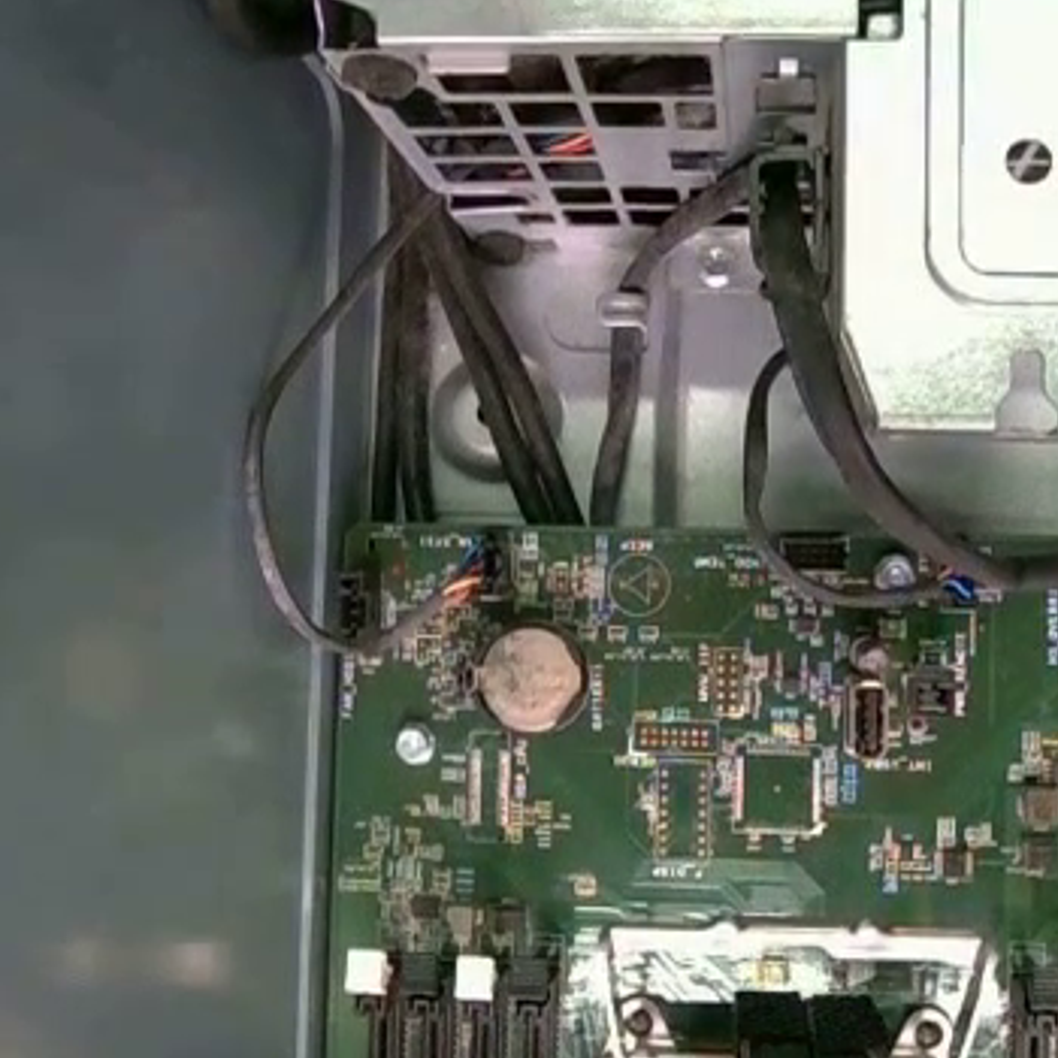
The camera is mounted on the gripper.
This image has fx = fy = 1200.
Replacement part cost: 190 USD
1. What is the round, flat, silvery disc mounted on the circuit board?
It is a coin cell battery.
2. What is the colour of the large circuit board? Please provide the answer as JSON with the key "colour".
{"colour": "green"}
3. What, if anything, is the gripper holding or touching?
No gripper is clearly visible in the photo, and nothing is seen being held or touched by one.
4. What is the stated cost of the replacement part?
The stated cost of the replacement part is 190 USD.
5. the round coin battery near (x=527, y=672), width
Around 0.9 inches
